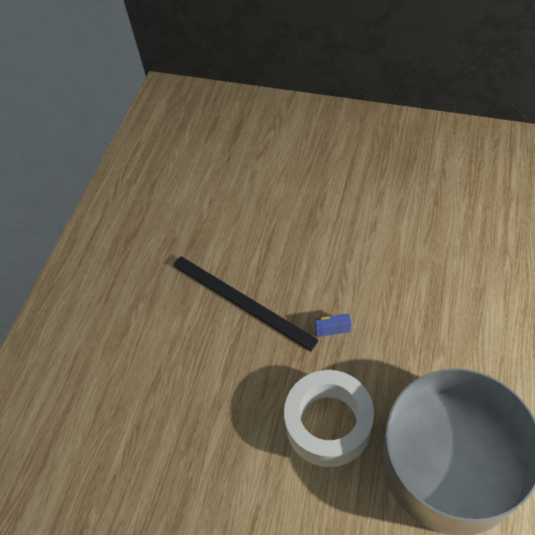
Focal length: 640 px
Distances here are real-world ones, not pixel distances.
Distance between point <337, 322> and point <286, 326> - 77 mm
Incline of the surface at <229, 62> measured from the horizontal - 90 deg
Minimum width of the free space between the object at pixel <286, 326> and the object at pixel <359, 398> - 52 mm
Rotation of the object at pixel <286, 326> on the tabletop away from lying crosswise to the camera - 37 deg
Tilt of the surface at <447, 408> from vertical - 90 deg
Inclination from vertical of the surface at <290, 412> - 90 deg
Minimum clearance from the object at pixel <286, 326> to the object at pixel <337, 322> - 5 mm
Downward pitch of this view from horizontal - 57 deg
